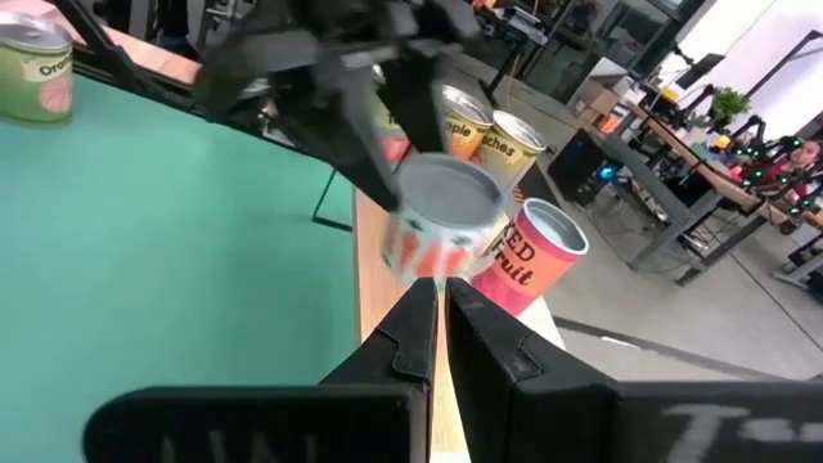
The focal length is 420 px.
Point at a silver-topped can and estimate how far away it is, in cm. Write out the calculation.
Position in the image: (441, 224)
Endpoints: (395, 212), (491, 229)
Apparent span = √((491 - 395)² + (229 - 212)²) = 97 px
True span ≈ 5.3 cm
Distance from the camera = focal length × true span / apparent span = 420 × 5.3 / 97 = 22.9 cm
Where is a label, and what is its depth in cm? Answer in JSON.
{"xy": [41, 68], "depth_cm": 42.1}
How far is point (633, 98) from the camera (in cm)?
362.1
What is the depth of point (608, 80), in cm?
459.0
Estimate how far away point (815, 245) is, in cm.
448.1
